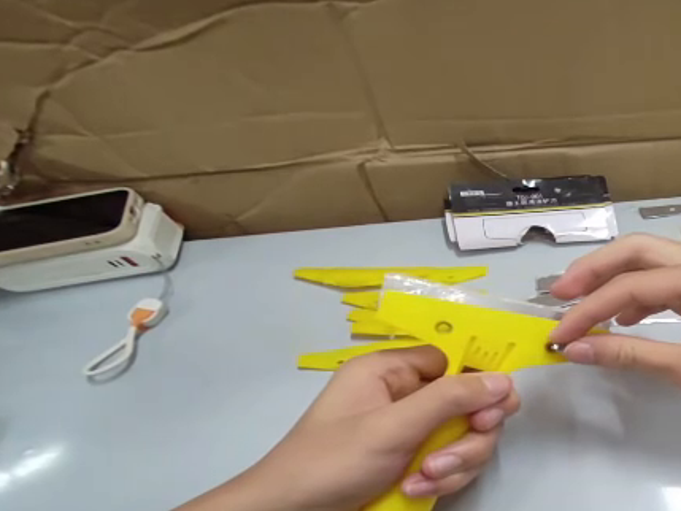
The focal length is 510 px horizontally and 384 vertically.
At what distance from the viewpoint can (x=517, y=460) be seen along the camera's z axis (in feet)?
0.771

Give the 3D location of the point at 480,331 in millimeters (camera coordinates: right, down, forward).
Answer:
(51, 38, 214)

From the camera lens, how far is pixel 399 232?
0.454 metres

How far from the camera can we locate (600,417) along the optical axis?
240 mm

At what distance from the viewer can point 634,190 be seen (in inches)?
15.96

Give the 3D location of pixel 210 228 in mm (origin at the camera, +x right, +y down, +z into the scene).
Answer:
(-93, -22, 522)

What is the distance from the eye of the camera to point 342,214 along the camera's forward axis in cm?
48.9

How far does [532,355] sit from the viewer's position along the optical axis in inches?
8.15

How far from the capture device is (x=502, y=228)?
15.05 inches

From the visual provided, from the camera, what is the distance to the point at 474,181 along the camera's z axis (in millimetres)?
424

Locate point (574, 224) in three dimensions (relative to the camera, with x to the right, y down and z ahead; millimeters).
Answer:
(156, -39, 365)

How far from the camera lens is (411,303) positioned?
0.729 ft
